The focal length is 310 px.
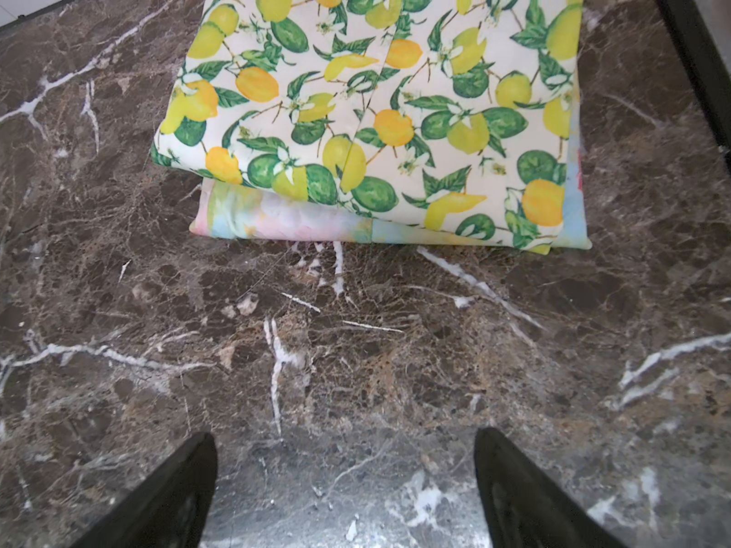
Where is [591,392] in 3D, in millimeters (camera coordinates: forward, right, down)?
(182, 126, 62)

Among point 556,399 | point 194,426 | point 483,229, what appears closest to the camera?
point 483,229

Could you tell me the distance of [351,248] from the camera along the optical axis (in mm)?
210

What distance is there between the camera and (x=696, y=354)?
7.04 inches

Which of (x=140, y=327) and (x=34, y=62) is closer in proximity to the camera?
(x=140, y=327)

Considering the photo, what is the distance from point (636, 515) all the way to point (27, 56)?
1.889 ft

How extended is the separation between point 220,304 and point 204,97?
4.91 inches

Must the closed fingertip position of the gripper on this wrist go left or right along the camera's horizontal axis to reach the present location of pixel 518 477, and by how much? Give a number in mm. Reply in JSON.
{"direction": "right", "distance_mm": 42}

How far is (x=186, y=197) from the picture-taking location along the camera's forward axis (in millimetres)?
231

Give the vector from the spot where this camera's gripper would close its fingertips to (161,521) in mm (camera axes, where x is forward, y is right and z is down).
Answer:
(-29, -40, 2)

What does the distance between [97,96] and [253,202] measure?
0.208 meters

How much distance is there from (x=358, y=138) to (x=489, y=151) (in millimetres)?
69

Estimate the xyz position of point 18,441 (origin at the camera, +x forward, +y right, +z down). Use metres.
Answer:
(0.218, -0.268, 0.120)

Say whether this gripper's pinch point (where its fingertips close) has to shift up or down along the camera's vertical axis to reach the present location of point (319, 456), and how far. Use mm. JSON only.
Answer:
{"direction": "down", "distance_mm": 58}

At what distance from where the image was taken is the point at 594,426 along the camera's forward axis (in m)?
0.179

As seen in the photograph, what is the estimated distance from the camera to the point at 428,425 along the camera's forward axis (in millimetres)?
188

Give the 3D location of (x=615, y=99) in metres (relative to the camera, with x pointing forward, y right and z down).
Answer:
(0.202, 0.155, -0.101)

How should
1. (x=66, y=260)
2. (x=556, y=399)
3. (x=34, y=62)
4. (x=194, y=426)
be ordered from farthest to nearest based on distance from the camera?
(x=34, y=62) → (x=66, y=260) → (x=194, y=426) → (x=556, y=399)

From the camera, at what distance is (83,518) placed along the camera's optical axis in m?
0.204

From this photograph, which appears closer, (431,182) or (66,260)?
(431,182)

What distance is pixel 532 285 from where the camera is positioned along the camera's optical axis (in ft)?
0.634

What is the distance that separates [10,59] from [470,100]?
1.423 feet

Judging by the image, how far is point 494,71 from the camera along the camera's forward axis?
0.180 meters

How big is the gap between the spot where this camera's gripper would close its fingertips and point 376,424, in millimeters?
104

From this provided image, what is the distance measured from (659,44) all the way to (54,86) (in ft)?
1.566

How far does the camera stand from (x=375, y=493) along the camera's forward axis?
186mm

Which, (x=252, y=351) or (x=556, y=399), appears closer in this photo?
(x=556, y=399)
